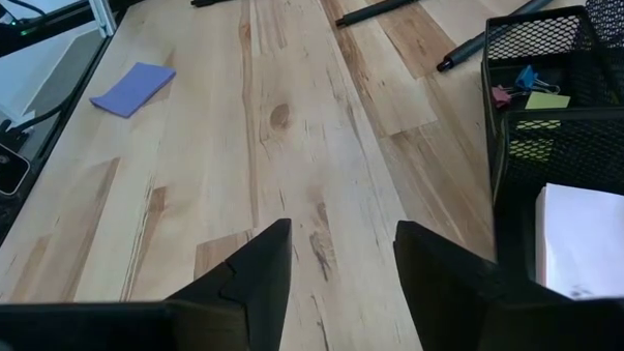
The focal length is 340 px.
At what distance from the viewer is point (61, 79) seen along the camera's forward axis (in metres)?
0.470

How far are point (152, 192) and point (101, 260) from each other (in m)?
0.060

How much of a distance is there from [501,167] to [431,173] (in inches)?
1.89

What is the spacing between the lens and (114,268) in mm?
228

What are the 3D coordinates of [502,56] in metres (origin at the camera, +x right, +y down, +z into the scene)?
(0.129, -0.081, 0.226)

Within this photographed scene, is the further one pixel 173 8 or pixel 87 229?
pixel 173 8

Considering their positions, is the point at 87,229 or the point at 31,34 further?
the point at 31,34

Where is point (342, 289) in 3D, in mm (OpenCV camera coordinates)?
(16, 59, 175)

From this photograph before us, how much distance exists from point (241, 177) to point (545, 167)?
0.607ft

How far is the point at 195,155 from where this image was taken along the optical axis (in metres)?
0.279

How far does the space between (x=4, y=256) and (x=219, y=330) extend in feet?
1.067

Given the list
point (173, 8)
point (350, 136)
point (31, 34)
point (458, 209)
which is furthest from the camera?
point (31, 34)

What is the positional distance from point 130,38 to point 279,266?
1.751ft

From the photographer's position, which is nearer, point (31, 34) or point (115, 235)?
point (115, 235)

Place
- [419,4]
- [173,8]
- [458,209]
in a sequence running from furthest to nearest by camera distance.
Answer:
1. [173,8]
2. [419,4]
3. [458,209]

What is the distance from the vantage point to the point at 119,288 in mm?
217

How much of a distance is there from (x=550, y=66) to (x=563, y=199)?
0.124 metres

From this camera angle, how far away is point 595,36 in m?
0.197

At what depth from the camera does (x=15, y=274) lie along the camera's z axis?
9.98 inches

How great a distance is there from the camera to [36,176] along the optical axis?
328 mm

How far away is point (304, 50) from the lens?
33.3 centimetres

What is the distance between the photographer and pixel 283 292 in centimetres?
8.9

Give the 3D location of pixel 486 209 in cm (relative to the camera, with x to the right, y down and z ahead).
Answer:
(9.3, 1.8, 17.8)
